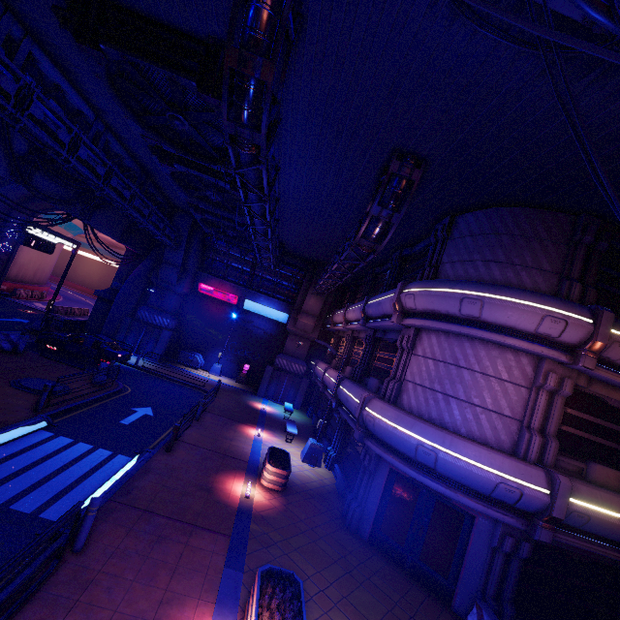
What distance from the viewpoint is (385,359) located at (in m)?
15.0

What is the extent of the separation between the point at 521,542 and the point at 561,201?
10193mm

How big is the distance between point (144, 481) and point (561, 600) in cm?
1293

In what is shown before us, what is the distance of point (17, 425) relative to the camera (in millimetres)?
10297

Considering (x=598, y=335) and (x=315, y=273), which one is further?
(x=315, y=273)

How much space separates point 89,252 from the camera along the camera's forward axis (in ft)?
225

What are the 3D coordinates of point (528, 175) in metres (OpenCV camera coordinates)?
(6.56, -4.03, 9.31)

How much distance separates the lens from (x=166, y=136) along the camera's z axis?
12758mm

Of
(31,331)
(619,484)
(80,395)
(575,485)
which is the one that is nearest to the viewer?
(575,485)

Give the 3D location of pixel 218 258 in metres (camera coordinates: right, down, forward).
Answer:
(-8.75, -4.95, 29.62)

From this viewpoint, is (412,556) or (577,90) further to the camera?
(412,556)

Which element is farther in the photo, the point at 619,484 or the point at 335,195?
the point at 335,195

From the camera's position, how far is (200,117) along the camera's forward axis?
10398 mm

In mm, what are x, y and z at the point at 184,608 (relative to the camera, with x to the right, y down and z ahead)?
(-2498, 5950, 6172)

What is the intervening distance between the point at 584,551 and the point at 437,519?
4.19 metres

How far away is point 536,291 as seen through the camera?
31.8 feet

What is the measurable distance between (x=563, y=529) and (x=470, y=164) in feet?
35.4

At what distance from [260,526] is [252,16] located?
1293 centimetres

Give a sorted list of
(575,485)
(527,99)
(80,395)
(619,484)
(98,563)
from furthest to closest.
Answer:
(80,395), (619,484), (575,485), (527,99), (98,563)

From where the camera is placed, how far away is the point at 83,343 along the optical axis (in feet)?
64.4

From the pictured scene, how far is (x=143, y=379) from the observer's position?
827 inches

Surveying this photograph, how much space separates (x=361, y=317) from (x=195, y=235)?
17.2m

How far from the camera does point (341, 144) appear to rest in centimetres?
1088
